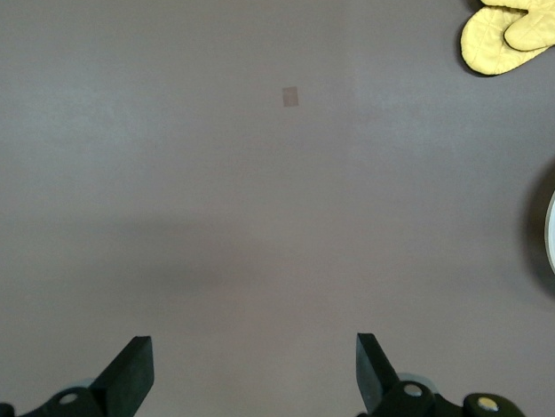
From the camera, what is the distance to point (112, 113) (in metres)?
0.561

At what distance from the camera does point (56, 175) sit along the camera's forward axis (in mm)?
579

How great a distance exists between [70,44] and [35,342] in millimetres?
525

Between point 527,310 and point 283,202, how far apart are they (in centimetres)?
45.1

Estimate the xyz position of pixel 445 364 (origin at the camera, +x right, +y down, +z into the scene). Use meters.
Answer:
(0.293, 0.271, 0.593)

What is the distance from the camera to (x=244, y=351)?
607mm

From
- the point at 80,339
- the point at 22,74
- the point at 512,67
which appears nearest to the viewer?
the point at 512,67

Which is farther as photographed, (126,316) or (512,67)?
(126,316)

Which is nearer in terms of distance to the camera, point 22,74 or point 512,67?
point 512,67

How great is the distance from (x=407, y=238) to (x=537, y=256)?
21.7 centimetres

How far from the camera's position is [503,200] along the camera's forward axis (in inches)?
21.72

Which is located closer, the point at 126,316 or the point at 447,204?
the point at 447,204

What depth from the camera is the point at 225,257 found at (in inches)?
23.01

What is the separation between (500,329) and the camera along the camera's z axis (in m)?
0.580

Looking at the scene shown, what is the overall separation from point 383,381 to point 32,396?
780 millimetres

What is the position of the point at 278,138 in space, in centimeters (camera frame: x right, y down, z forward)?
(0.1, -11.3, 55.4)

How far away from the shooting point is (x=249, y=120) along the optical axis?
55.3cm

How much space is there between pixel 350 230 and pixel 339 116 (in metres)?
0.184

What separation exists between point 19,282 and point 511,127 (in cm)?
87.2

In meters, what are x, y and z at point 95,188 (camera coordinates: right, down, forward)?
(-0.308, -0.033, 0.580)

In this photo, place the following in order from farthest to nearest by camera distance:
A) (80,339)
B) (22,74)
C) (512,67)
(80,339) > (22,74) > (512,67)

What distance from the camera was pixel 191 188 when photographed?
1.875ft

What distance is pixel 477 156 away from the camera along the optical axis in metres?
0.545
